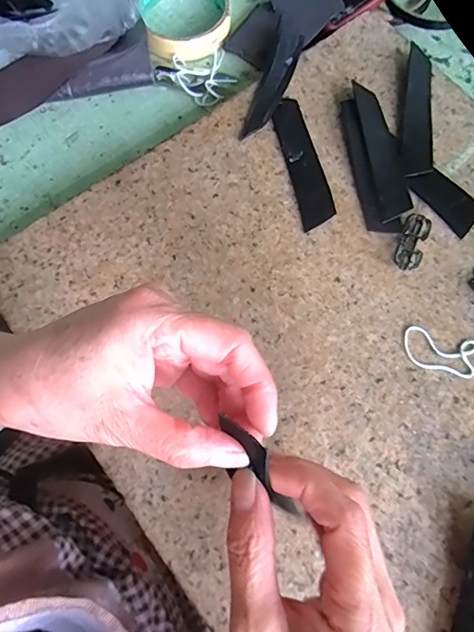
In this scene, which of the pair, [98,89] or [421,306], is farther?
[98,89]

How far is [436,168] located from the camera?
1.143 ft

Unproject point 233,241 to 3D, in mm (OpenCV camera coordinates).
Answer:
(-3, -54, 331)

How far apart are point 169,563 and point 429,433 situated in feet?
0.59

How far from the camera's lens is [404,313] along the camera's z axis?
1.038ft

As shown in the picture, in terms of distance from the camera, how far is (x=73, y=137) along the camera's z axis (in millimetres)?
382

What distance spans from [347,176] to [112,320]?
245 mm

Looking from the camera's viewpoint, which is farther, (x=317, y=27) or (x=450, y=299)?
(x=317, y=27)

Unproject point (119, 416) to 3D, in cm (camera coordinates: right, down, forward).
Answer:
(-4.7, 4.0, 18.2)

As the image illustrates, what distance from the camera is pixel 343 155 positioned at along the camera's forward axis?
13.95 inches

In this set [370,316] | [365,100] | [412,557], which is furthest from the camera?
[365,100]

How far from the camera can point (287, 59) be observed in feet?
1.24

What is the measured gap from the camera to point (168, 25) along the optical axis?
0.43 m

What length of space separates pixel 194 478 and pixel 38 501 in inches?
7.15

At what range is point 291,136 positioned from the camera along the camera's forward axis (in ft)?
1.17

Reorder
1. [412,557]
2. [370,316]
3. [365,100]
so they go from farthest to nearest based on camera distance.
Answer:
[365,100], [370,316], [412,557]

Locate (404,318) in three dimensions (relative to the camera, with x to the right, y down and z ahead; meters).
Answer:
(0.116, 0.002, 0.316)

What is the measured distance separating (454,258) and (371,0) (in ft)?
0.83

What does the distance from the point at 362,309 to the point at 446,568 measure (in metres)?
0.17

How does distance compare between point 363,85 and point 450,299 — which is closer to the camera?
point 450,299

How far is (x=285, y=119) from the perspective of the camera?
1.185ft

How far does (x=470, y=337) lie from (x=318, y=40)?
27.6 centimetres

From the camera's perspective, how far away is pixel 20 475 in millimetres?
390
